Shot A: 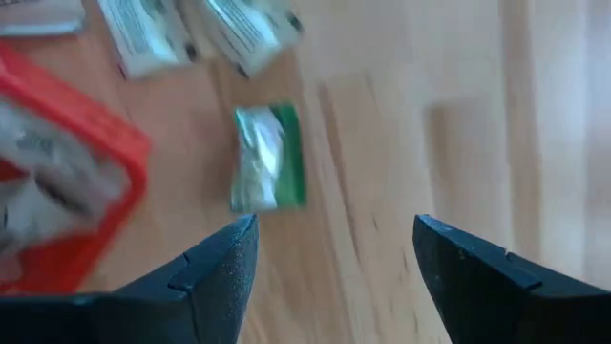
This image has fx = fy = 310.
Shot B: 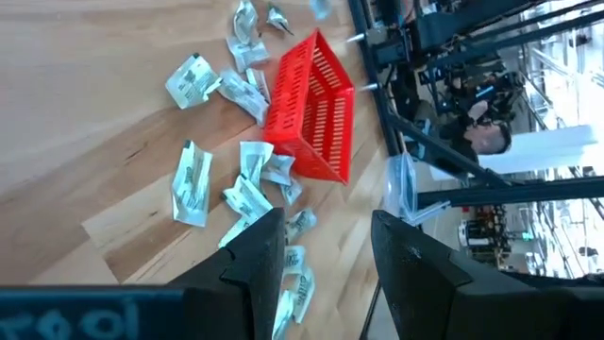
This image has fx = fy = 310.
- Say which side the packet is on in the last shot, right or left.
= left
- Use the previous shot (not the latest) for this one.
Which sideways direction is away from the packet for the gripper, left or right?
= right
